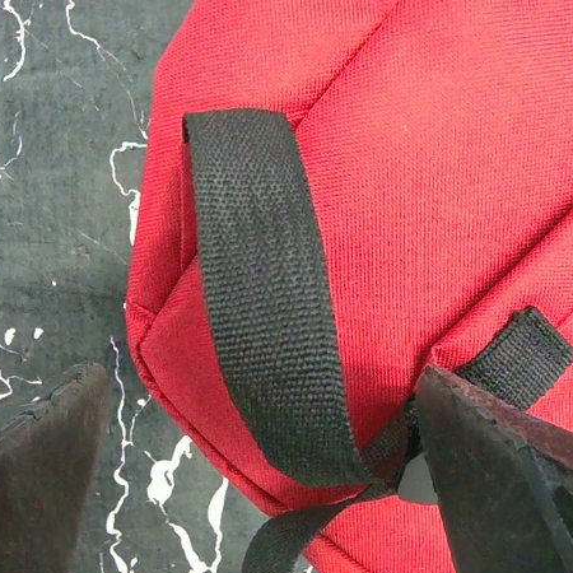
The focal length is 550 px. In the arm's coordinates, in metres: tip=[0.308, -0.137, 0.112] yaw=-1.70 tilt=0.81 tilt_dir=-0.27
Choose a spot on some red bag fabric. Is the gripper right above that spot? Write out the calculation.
Red bag fabric: at (562, 147)
Where the gripper would land: (260, 376)
Offset right in the image ≈ 0.087 m
Offset up in the image ≈ 0.065 m
Image right, in the arm's axes = (cos(yaw), sin(yaw)) = (cos(-1.70), sin(-1.70)) = (-0.129, -0.992)
Image up, in the arm's axes = (-sin(yaw), cos(yaw)) = (0.992, -0.129)
Move = offset right * image right + offset up * image up = 0.087 * (-0.129, -0.992) + 0.065 * (0.992, -0.129) = (0.053, -0.095) m
New position = tip + move = (0.308, -0.137) + (0.053, -0.095) = (0.361, -0.232) m
Length of the move = sqrt(0.053^2 + (-0.095)^2) = 0.109 m
Lined up (within 0.02 m)? 0.109 >= 0.02, so no
